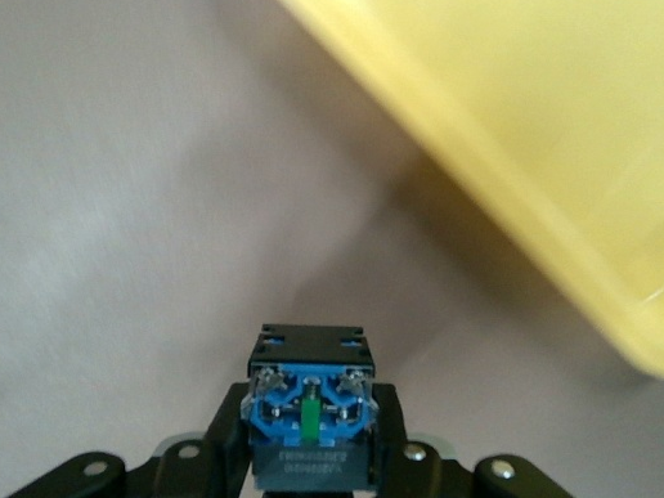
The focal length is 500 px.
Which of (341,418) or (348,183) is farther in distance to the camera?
(348,183)

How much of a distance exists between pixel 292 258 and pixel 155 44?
0.09 meters

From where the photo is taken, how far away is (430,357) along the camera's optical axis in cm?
20.6

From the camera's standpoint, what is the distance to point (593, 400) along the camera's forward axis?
219 mm

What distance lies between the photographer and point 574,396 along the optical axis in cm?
21.7

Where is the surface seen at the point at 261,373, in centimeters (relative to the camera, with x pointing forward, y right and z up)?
(13.0, -1.8, -3.2)

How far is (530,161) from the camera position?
19.8cm

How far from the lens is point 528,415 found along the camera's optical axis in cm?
21.6

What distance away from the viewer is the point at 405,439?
126 mm

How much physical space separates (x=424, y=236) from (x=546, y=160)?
6.0 centimetres

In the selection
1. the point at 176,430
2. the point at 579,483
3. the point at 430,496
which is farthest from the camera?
the point at 579,483

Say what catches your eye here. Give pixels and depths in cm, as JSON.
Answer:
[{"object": "yellow-capped button", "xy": [310, 417], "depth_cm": 12.7}]

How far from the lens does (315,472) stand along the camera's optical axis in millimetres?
129

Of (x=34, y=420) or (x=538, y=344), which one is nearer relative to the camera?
(x=34, y=420)

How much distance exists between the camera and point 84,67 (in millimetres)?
175

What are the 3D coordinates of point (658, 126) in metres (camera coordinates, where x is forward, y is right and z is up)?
(0.203, 0.138, 0.052)

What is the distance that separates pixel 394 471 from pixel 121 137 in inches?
5.67

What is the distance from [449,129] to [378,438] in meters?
0.10
